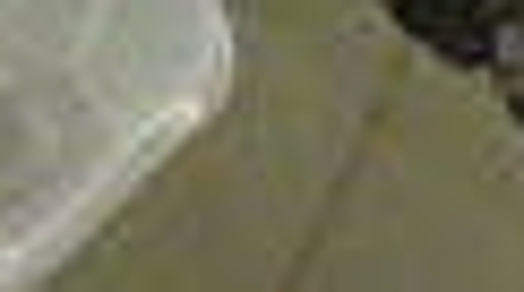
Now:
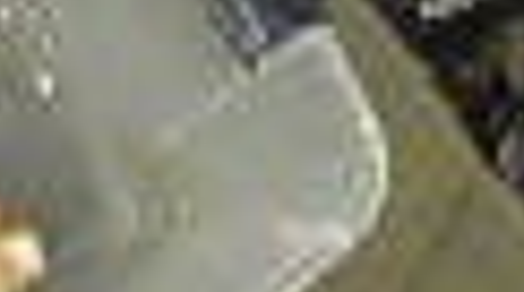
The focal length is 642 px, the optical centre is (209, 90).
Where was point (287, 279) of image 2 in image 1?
[147, 151]
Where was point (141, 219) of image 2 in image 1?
[63, 138]
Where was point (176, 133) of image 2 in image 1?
[71, 50]
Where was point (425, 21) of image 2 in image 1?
out of view
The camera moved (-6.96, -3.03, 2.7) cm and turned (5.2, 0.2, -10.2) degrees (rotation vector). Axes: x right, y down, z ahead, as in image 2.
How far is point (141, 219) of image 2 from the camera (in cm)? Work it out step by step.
In image 1: (63, 138)
Lens distortion: small
Corrected for the turn = (63, 138) rotated by (-5.2, -0.2, 10.2) degrees = (48, 170)
Shift in x = 48 − 141 = -93 px
Pixels from centre = 48 − 209 = -161 px
Depth = (focal length × move right − pixels from centre × move ahead) / shift = (642 × (-6.96) − (-161) × 2.7) / (-93) = (-4468.32 − (-434.7)) / (-93) = -4033.62 / (-93) = 43.4 cm
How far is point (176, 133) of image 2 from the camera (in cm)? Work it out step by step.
In image 1: (71, 50)
Lens distortion: small
Corrected for the turn = (71, 50) rotated by (-5.2, -0.2, 10.2) degrees = (73, 84)
Shift in x = 73 − 176 = -103 px
Pixels from centre = 73 − 209 = -136 px
Depth = (focal length × move right − pixels from centre × move ahead) / shift = (642 × (-6.96) − (-136) × 2.7) / (-103) = (-4468.32 − (-367.2)) / (-103) = -4101.12 / (-103) = 39.8 cm
